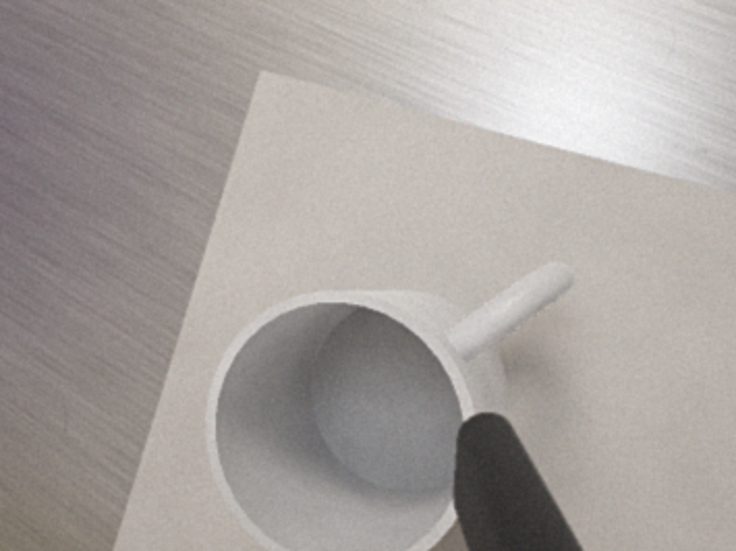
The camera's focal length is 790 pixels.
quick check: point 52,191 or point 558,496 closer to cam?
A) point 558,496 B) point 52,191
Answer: A) point 558,496
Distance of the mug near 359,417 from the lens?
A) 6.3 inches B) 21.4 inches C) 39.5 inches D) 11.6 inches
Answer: D) 11.6 inches
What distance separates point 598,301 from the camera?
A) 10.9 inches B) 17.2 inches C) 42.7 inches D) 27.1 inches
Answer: A) 10.9 inches
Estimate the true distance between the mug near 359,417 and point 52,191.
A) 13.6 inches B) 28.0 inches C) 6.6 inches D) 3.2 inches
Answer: C) 6.6 inches
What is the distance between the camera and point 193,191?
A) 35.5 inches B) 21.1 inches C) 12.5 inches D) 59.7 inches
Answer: C) 12.5 inches
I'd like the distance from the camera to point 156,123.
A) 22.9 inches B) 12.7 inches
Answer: B) 12.7 inches
